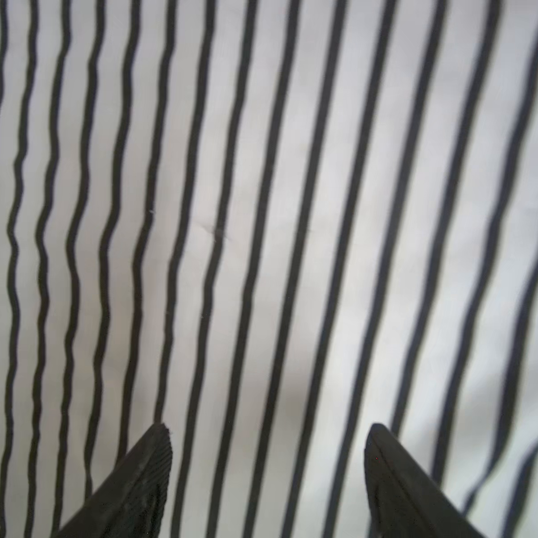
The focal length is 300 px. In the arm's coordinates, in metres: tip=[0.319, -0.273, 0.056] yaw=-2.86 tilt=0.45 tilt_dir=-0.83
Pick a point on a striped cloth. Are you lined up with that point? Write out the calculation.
Striped cloth: at (260, 210)
Where the gripper would land: (288, 378)
Gap right in the picture ~ -0.012 m
Gap up in the picture ~ 0.071 m
Picture right, in the arm's axes = (cos(yaw), sin(yaw)) = (cos(-2.86), sin(-2.86)) = (-0.961, -0.278)
Picture up, in the arm's axes = (-sin(yaw), cos(yaw)) = (0.278, -0.961)
Move = gap right * picture right + gap up * picture up = -0.012 * (-0.961, -0.278) + 0.071 * (0.278, -0.961) = (0.031, -0.065) m
Target = tip + move = (0.319, -0.273) + (0.031, -0.065) = (0.350, -0.338) m
Distance to move = sqrt(0.031**2 + (-0.065)**2) = 0.072 m
Lined up (within 0.02 m)? 0.072 >= 0.02, so no
